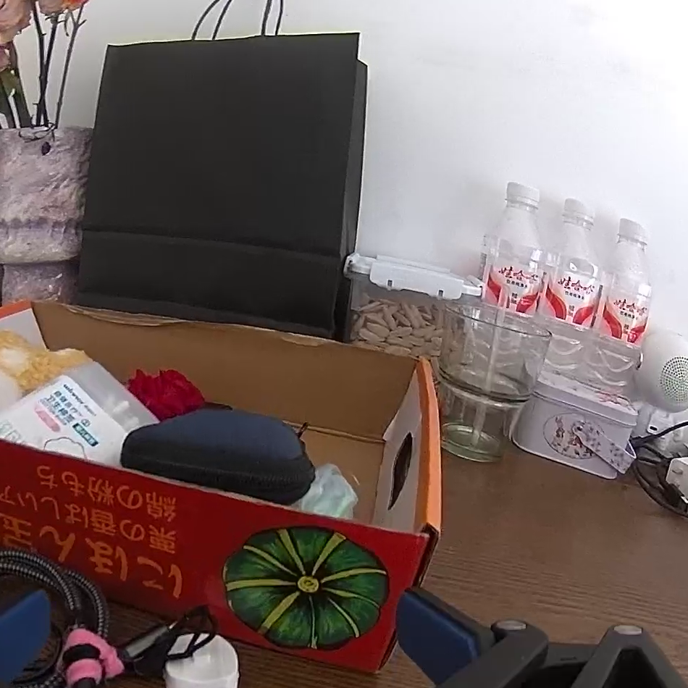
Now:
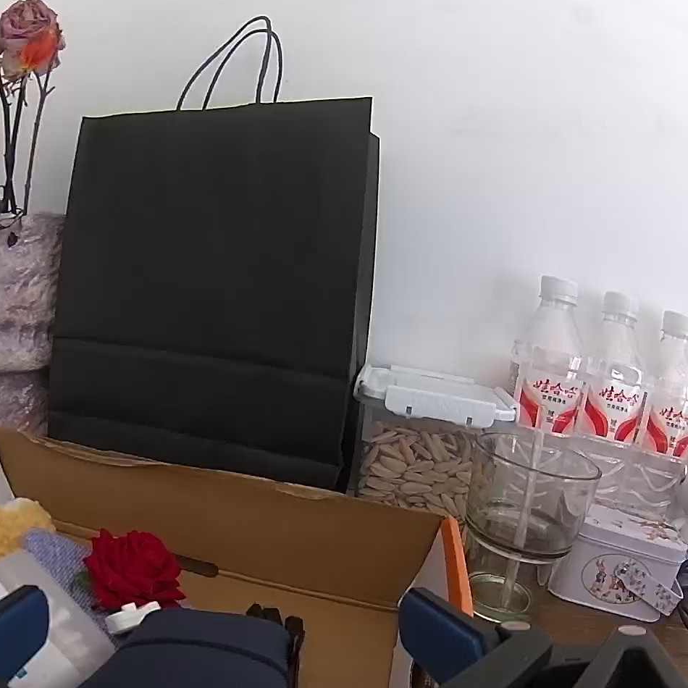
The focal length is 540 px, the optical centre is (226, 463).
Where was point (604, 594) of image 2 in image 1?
[564, 448]
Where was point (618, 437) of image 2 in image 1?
[576, 321]
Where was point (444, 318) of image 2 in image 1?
[423, 216]
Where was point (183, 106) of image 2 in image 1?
[197, 36]
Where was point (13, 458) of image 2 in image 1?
[52, 326]
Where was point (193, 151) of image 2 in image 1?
[207, 74]
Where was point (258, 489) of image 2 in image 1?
[266, 338]
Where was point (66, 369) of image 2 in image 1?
[94, 257]
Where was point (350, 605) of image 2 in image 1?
[342, 436]
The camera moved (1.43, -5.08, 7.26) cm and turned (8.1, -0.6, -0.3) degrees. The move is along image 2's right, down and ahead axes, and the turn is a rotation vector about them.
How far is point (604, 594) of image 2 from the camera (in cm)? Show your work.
In image 1: (564, 448)
Lens distortion: too large to triangulate
Depth ≈ 31.3 cm
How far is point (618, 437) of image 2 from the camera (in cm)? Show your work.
In image 1: (576, 321)
Lens distortion: too large to triangulate
Depth ≈ 35.4 cm
